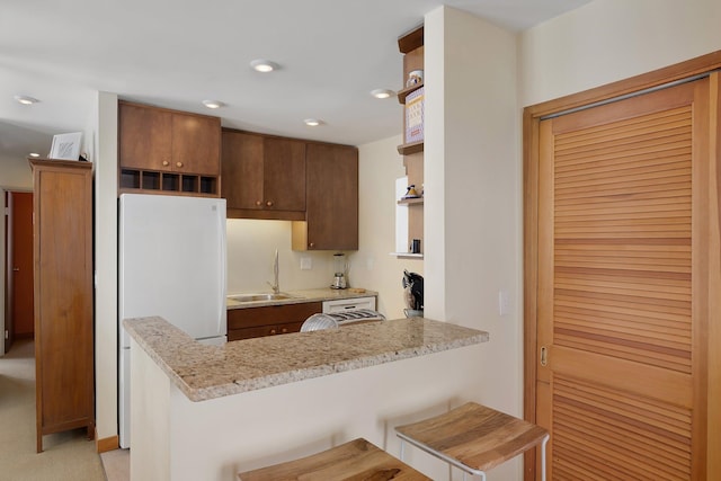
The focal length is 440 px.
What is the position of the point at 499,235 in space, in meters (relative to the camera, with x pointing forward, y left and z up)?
(2.04, -0.64, 0.02)

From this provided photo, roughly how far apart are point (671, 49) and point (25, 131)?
4.75 meters

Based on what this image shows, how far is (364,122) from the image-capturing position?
3.74 metres

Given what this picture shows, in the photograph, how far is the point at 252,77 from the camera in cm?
268

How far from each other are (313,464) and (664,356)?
1.38m

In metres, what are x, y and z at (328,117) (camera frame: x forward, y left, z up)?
(3.60, 0.26, 1.00)

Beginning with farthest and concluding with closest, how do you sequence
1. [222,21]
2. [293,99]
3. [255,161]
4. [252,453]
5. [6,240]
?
[6,240] > [255,161] > [293,99] > [222,21] > [252,453]

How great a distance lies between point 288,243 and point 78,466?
2.52 m

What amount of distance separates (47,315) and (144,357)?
6.62 ft

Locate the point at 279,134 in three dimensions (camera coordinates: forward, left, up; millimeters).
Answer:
(4164, 758, 997)

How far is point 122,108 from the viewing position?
311 cm

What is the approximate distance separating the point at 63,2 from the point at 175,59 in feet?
2.01

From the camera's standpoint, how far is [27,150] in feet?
15.6

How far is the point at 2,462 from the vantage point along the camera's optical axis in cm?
288

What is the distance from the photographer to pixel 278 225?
4.57 m

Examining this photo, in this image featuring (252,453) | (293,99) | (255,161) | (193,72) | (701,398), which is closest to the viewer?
(252,453)

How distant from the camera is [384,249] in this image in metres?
4.38

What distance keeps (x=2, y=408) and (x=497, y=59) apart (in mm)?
4681

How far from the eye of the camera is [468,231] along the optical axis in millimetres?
1909

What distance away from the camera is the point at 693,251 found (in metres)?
1.61

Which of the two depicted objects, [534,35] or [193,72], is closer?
[534,35]

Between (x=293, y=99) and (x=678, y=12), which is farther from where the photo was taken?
(x=293, y=99)

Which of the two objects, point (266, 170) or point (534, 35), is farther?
point (266, 170)
